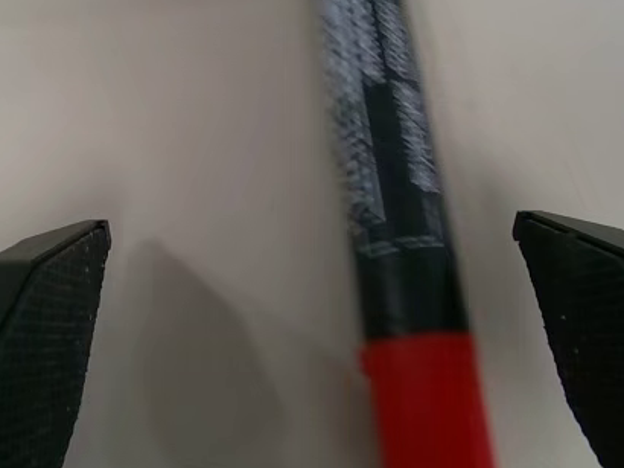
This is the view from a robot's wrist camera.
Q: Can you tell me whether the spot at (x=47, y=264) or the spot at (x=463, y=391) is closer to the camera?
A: The spot at (x=47, y=264)
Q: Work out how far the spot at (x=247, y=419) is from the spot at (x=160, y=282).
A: Approx. 2.7 centimeters
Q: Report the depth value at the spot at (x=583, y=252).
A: Approx. 8.5 centimeters
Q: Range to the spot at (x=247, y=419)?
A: Approx. 9.7 centimeters
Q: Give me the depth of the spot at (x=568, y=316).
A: Approx. 8.9 centimeters
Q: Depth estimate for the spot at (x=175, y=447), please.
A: Approx. 9.3 centimeters
